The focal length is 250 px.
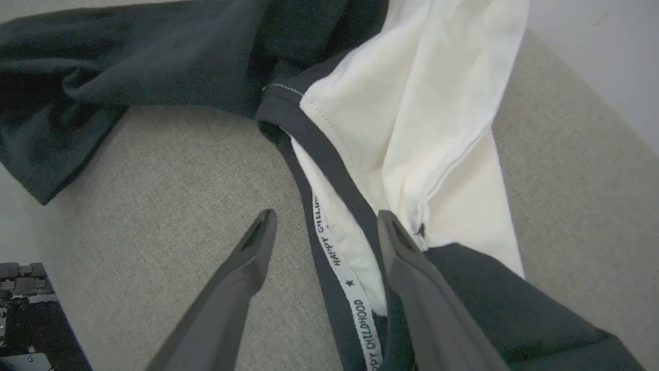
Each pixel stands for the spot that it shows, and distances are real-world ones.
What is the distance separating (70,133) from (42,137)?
1.6cm

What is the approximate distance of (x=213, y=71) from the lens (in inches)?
5.23

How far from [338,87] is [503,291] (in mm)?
122

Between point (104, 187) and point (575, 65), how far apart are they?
0.405 metres

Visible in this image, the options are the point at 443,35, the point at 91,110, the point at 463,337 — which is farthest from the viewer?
the point at 91,110

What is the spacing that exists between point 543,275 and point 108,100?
0.955 ft

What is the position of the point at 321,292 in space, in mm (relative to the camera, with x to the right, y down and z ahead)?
(-3, 62, 145)

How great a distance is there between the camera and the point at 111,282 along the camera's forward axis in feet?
0.506

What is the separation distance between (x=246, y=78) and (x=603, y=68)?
0.331m

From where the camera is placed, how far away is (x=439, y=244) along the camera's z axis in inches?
4.86

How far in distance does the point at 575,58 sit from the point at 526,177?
166 mm

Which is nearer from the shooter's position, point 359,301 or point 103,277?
point 359,301

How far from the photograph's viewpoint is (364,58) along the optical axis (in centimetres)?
12.1

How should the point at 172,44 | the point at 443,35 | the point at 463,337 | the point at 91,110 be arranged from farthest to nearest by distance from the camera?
the point at 91,110 > the point at 172,44 > the point at 443,35 > the point at 463,337

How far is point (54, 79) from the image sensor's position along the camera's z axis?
0.159 m

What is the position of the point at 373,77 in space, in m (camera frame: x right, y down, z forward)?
(0.022, -0.051, 0.122)

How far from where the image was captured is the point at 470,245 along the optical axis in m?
0.128

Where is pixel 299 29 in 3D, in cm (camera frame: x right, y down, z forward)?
(-1.5, -8.4, 13.7)

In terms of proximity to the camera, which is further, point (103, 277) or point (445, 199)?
point (103, 277)

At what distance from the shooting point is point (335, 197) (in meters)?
0.132

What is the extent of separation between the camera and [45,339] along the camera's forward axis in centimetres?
14.8

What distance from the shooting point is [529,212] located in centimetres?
16.7
